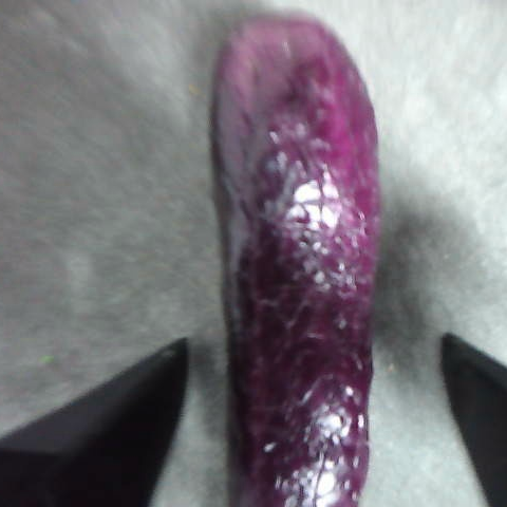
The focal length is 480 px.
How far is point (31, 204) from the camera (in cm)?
13.7
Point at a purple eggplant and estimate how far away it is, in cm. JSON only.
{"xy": [297, 136], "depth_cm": 10.2}
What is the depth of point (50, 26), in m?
0.14
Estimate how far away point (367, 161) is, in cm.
11.0
